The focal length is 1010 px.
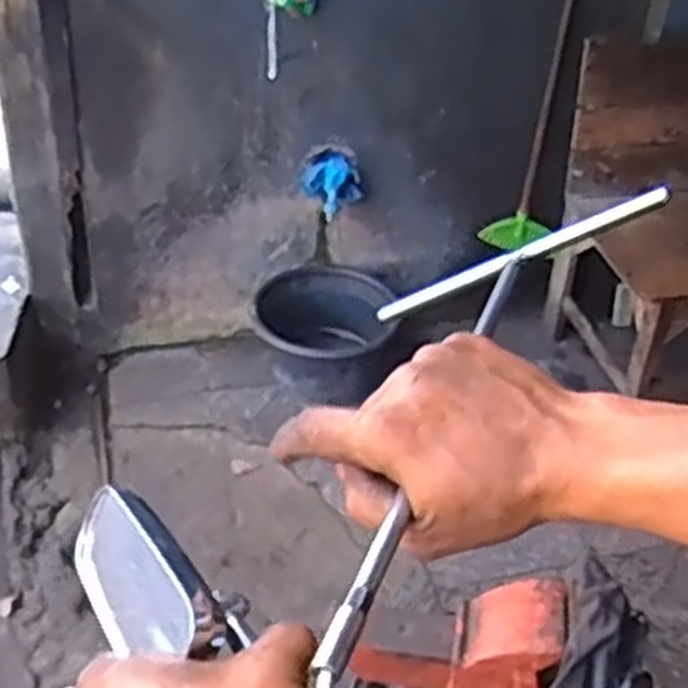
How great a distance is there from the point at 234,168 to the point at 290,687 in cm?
159.6

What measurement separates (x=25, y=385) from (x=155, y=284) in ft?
0.986

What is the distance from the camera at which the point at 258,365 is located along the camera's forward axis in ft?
6.848

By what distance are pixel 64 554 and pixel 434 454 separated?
1.482 meters

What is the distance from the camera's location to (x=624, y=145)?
1881 millimetres

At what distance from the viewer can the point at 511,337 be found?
2165 millimetres

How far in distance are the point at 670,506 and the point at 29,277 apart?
174.3 centimetres

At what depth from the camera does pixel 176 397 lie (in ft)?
6.480

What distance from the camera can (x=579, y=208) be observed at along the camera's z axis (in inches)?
76.29

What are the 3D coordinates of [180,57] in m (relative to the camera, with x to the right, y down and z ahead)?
(-0.273, -0.489, 1.772)

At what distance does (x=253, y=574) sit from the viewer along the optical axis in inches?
66.61

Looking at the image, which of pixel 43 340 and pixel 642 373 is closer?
pixel 642 373

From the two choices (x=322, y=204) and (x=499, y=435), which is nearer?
(x=499, y=435)

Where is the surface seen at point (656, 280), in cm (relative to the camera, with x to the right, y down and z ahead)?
(57.0, -11.6, 178.2)

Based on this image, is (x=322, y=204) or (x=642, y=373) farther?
(x=322, y=204)

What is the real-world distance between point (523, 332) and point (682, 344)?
420 millimetres

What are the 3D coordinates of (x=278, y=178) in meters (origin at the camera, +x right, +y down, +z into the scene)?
(-0.117, -0.312, 1.939)

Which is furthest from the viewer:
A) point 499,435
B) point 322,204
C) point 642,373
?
point 322,204

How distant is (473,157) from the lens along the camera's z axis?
1955 mm

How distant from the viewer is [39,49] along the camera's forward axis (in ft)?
5.641

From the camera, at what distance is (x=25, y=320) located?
198.1cm

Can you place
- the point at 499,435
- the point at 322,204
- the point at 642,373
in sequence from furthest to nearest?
1. the point at 322,204
2. the point at 642,373
3. the point at 499,435

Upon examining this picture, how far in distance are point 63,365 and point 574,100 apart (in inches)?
42.91
